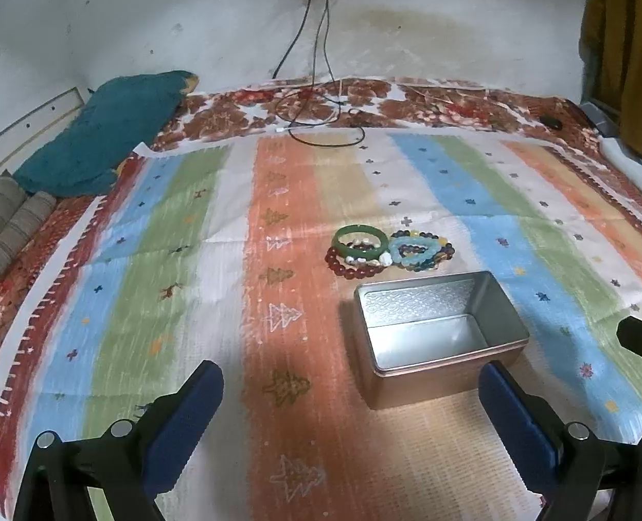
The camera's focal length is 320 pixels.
pixel of the floral sheet - (396, 103)
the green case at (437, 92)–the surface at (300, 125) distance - Green case not visible
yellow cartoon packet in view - False
teal pillow (x, y) - (108, 133)
the striped cloth at (165, 267) camera range - 15.6 inches
